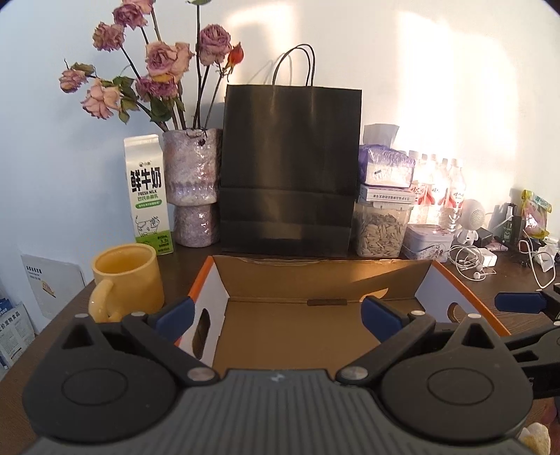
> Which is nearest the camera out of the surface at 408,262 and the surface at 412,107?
That would be the surface at 408,262.
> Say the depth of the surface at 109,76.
Depth: 48.5 cm.
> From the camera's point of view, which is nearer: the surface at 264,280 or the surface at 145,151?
The surface at 264,280, I think.
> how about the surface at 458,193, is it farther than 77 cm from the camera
Nope.
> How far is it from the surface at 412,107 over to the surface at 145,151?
It's about 57.7 cm.
